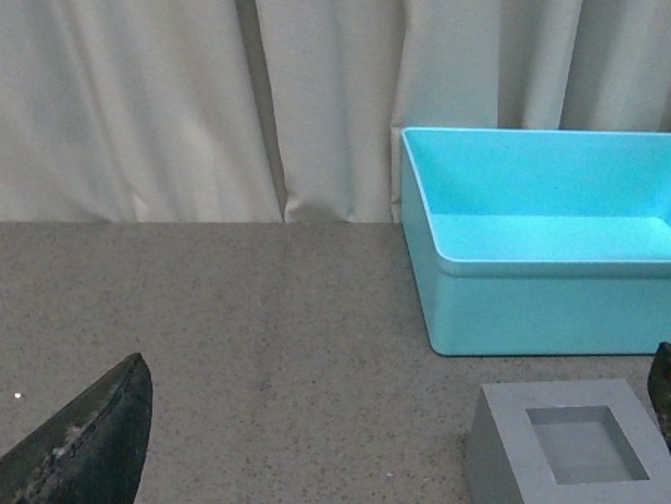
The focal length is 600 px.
1. Is point column 178, row 480 nearer the camera than the recessed cube near column 577, row 491, or is it the reverse?
recessed cube near column 577, row 491
2. Find the depth of point column 0, row 412. In cm, please.
42.4
3. Which sits in front relative to the camera, point column 467, row 453 or point column 579, row 213?
point column 467, row 453
4. How far back from the lens is point column 67, row 220 in cm?
64.6
5. Which sits further from the lens, point column 401, row 139 or point column 573, row 437?
point column 401, row 139
